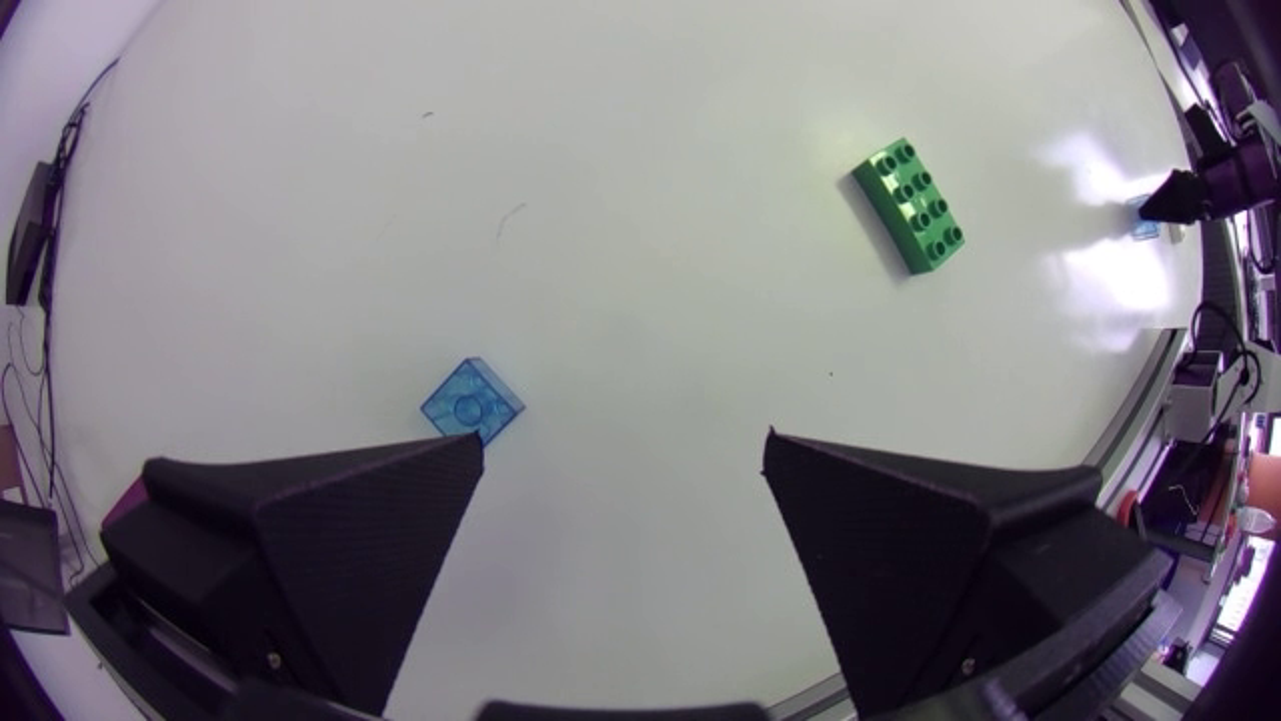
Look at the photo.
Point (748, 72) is 0.0 cm above the table.
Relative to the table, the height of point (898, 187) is 2.0 cm.
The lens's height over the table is 19.9 cm.
